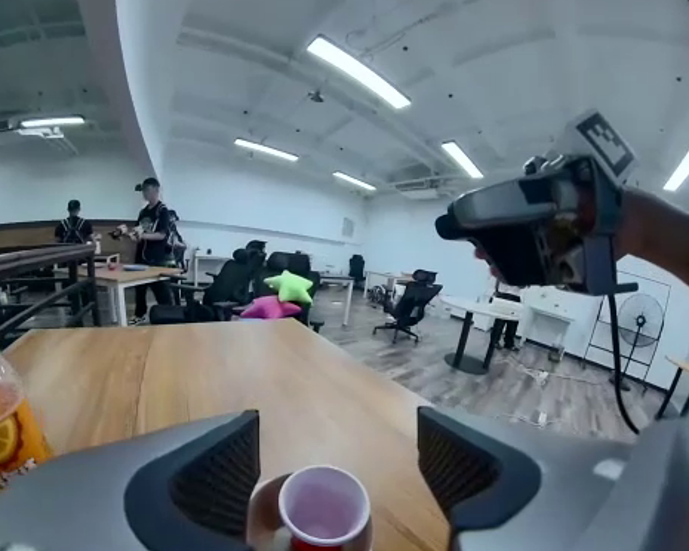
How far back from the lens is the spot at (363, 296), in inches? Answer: Around 259.5in
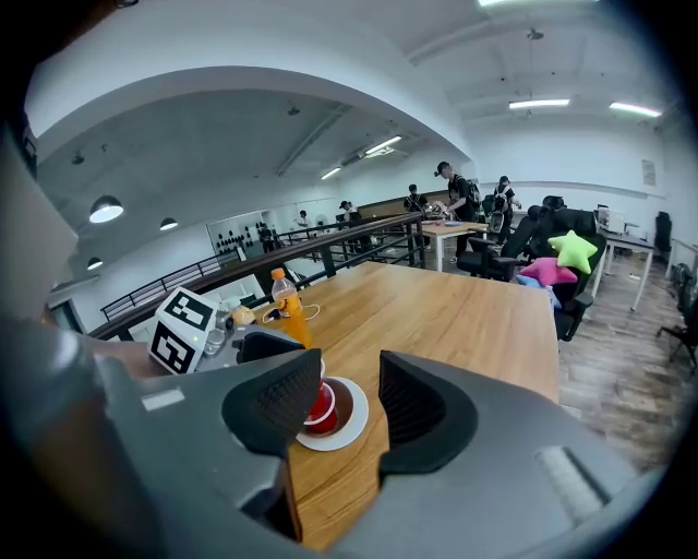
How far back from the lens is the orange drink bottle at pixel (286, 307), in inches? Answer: Around 15.5in
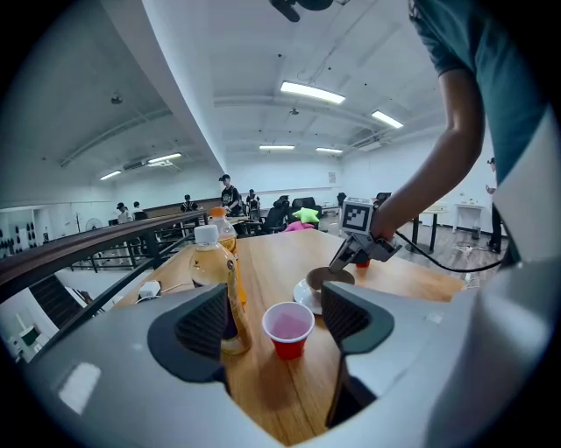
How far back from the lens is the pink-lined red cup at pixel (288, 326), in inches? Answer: Around 7.8in
